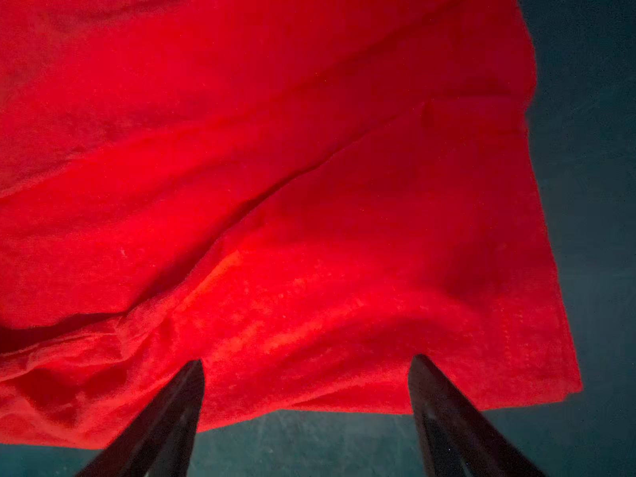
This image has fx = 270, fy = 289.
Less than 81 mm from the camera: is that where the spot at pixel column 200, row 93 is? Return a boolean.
false
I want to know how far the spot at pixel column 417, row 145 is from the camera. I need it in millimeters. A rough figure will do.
roughly 112 mm
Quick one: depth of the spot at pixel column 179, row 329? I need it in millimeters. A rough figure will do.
roughly 152 mm
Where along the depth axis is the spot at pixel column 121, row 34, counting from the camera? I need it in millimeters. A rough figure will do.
roughly 111 mm
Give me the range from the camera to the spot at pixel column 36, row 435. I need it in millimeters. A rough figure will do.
roughly 189 mm
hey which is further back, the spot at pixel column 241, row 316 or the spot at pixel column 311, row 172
the spot at pixel column 241, row 316
